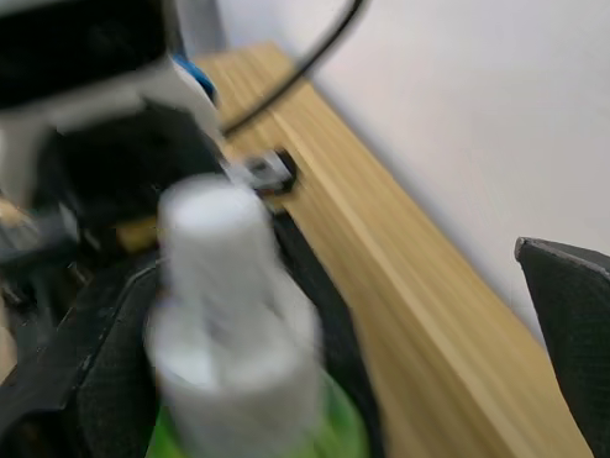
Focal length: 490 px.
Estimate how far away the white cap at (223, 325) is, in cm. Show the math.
Physical size ~ 2.6 cm
Edge pixels: (147, 350), (307, 298)
Size in the image = sqrt((307 - 147)**2 + (350 - 298)**2) = 168 px
Depth = focal length * physical size / size in the image = 490 * 2.6 / 168 = 7.6 cm
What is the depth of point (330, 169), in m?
0.359
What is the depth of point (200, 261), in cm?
6.3
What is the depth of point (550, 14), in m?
0.219
